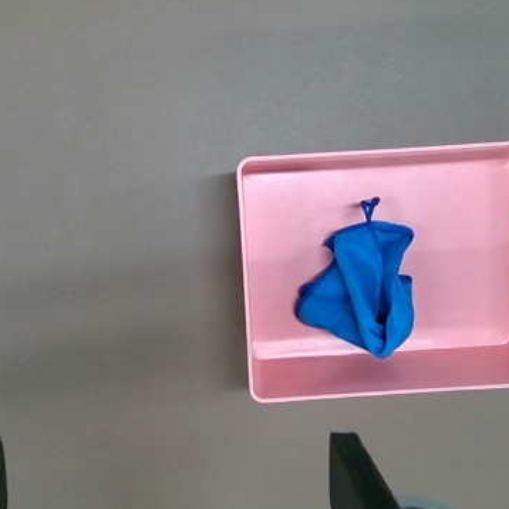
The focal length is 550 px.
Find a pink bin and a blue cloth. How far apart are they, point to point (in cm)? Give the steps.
Pink bin: pixel (464, 242), depth ~ 61.8 cm
Blue cloth: pixel (364, 289), depth ~ 57.2 cm
Offset in the image plane ~ 13.5 cm
Depth offset = 61.8 - 57.2 = 4.6 cm
Total distance = sqrt(offset in the image plane**2 + depth offset**2) = sqrt(13.5**2 + 4.6**2) = 14.3 cm
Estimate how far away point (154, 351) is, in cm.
64.1
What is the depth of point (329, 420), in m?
0.648
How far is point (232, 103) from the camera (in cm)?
60.6
